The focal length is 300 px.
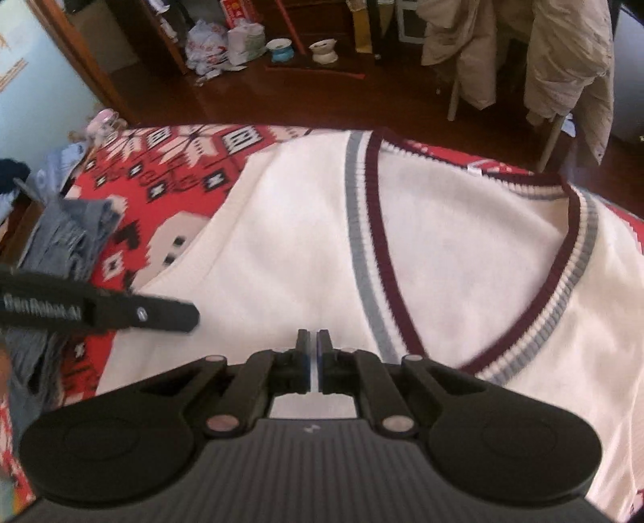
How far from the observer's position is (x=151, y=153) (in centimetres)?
30.7

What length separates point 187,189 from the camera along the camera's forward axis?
0.861ft

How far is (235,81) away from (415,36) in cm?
96.4

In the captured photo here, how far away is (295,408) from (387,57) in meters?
1.462

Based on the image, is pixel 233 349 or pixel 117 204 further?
pixel 117 204

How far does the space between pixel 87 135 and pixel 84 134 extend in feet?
0.348

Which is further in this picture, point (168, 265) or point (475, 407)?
point (168, 265)

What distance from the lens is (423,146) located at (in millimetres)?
230

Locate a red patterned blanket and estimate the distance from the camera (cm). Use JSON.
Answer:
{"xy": [181, 169], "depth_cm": 27.7}

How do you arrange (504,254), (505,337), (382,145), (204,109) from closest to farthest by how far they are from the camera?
1. (505,337)
2. (504,254)
3. (382,145)
4. (204,109)

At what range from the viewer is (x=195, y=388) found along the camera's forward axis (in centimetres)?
6.9

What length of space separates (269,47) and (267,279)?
5.039 ft

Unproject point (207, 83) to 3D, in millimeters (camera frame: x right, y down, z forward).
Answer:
(-573, -1003, 1366)

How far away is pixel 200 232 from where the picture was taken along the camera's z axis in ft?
0.741

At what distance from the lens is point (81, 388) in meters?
0.199

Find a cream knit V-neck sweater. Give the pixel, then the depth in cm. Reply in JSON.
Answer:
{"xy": [281, 241], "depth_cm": 20.1}

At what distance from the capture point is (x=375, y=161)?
21.3 centimetres

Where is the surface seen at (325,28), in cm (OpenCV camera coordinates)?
(6.7, -111.0, 108.5)

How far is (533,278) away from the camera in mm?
162
